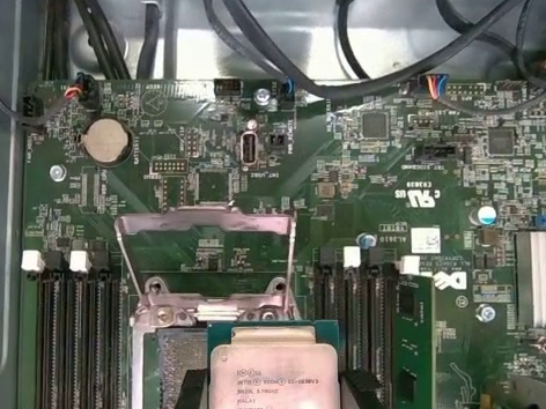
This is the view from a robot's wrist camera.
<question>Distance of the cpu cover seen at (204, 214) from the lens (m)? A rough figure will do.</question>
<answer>Roughly 0.21 m.</answer>
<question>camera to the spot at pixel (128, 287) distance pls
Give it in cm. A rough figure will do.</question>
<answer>Roughly 20 cm.</answer>
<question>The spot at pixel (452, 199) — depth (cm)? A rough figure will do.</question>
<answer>Roughly 21 cm.</answer>
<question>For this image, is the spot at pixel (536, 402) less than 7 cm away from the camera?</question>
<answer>Nope.</answer>
